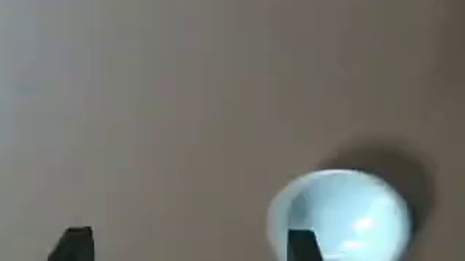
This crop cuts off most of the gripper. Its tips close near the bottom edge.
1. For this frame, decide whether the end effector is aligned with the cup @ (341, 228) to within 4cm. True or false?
False.
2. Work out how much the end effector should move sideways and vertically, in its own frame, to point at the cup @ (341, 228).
Right 7.1cm; down 5.5cm.
